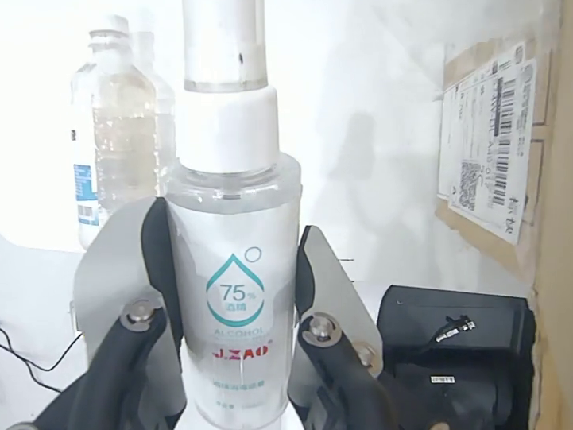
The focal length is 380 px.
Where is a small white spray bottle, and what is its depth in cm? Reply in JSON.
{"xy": [232, 187], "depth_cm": 10.0}
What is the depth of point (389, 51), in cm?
27.4
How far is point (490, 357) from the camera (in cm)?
69.5
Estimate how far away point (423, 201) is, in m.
0.295
